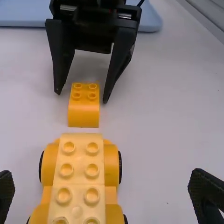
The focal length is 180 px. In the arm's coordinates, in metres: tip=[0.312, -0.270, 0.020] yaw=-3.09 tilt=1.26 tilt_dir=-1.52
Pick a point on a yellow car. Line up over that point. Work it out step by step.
Yellow car: pixel (78, 158)
Where the gripper would land: (102, 194)
Gap right in the image ≈ -0.016 m
Gap up in the image ≈ 0.023 m
Image right, in the arm's axes = (cos(yaw), sin(yaw)) = (cos(-3.09), sin(-3.09)) = (-0.999, -0.052)
Image up, in the arm's axes = (-sin(yaw), cos(yaw)) = (0.052, -0.999)
Move = gap right · image right + gap up · image up = -0.016 · (-0.999, -0.052) + 0.023 · (0.052, -0.999) = (0.017, -0.022) m
Goal = tip + move = (0.312, -0.270) + (0.017, -0.022) = (0.329, -0.292) m
Length of the move = √(0.017² + (-0.022)²) = 0.028 m
Lined up before moving (within 0.02 m)? 0.028 ≥ 0.02, so no
